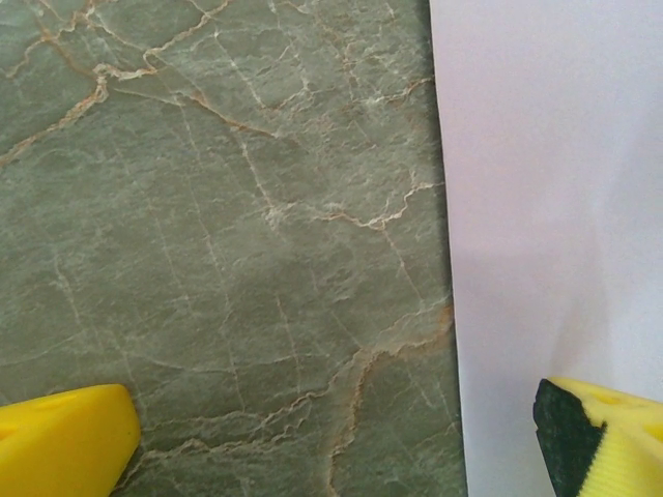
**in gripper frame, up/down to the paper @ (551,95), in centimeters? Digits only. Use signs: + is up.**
6.2

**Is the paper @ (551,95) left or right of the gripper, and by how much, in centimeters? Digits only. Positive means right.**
6.1

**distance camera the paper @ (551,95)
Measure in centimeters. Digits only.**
11.3

